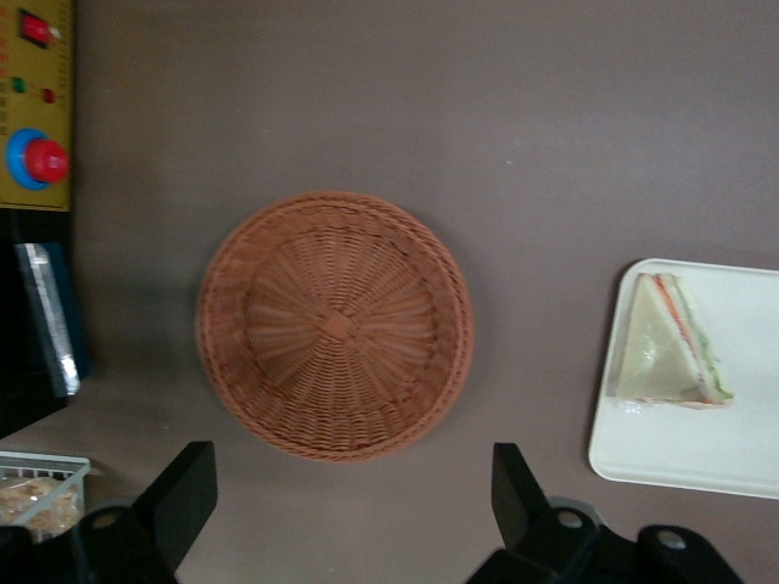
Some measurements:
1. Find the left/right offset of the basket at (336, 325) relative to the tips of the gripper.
left by 0.050 m
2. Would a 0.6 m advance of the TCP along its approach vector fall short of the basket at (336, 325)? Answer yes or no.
no
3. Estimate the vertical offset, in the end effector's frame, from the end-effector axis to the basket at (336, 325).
down by 0.041 m
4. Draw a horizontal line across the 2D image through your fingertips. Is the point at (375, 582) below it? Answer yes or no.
yes
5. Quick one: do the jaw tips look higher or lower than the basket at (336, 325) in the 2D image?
lower
